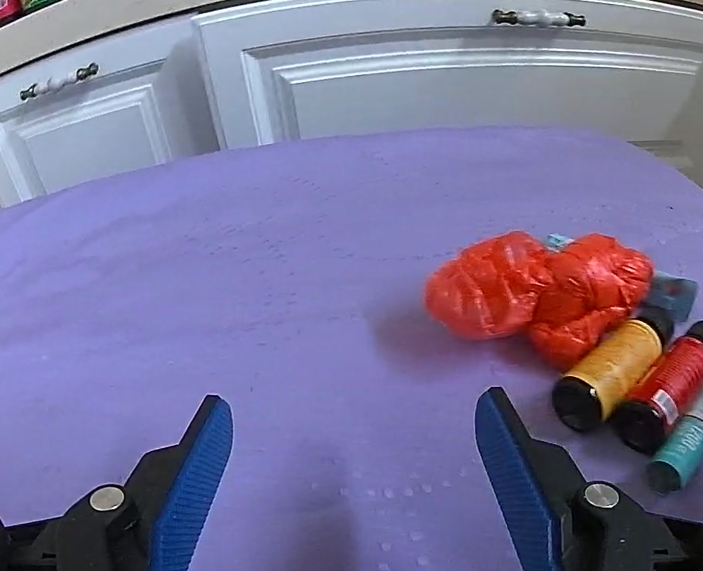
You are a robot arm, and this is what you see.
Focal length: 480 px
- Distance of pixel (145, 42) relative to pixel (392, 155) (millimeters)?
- 368 mm
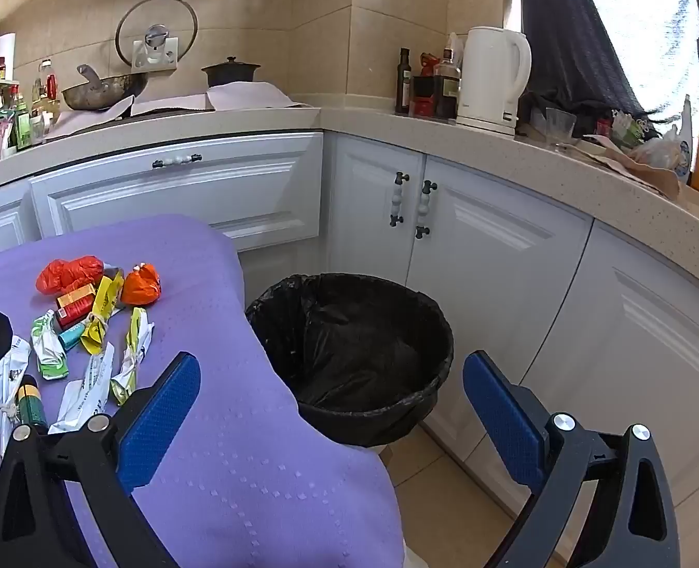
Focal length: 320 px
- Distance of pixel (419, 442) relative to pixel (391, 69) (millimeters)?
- 1191 mm
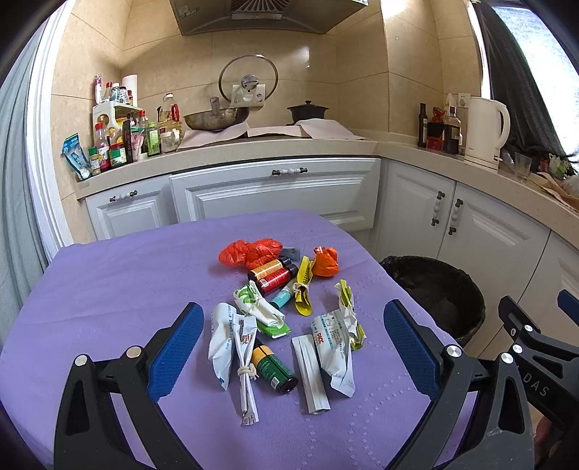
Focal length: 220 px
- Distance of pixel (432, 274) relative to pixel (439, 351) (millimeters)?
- 518 mm
